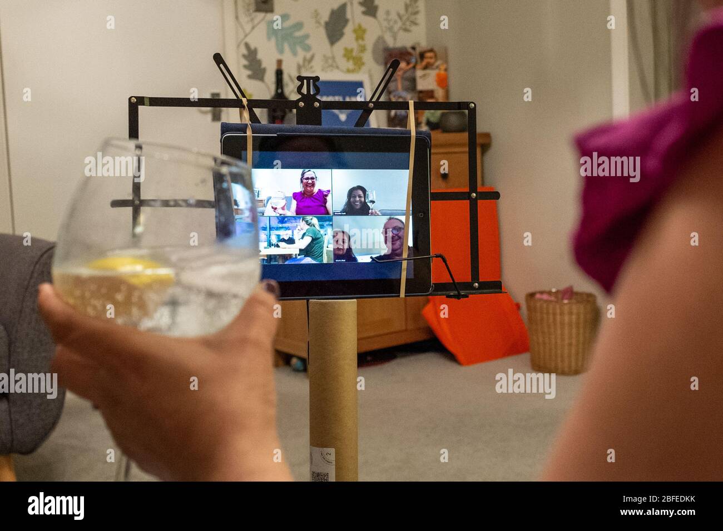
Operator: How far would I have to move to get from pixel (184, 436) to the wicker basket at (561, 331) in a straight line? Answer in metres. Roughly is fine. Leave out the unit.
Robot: 2.30
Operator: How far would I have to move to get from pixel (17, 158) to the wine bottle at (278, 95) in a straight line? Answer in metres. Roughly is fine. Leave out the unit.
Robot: 1.02
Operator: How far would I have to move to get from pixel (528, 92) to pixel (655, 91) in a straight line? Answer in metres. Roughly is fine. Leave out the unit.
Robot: 0.59
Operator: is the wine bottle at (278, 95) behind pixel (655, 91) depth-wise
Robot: yes
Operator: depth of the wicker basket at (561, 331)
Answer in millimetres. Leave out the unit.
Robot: 3252
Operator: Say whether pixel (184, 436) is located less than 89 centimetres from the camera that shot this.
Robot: no
